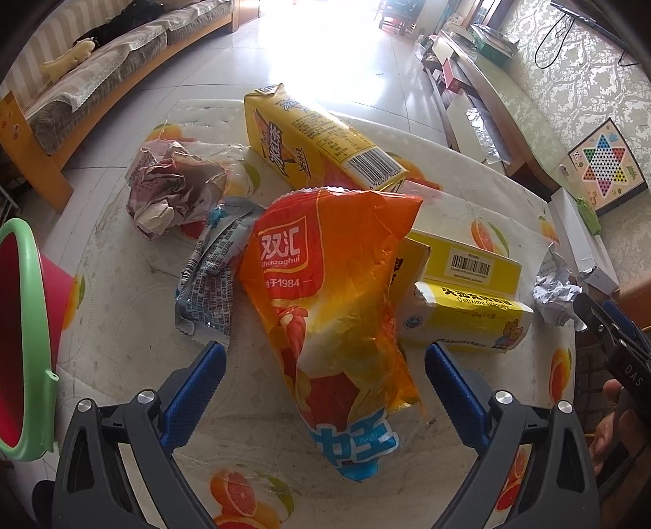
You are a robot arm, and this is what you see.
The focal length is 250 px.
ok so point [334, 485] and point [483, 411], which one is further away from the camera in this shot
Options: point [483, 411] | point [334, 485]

point [334, 485]

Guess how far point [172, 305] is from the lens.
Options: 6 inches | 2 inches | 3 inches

6 inches

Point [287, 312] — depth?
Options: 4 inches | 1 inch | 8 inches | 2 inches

4 inches

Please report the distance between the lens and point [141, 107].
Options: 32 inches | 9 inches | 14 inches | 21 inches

32 inches

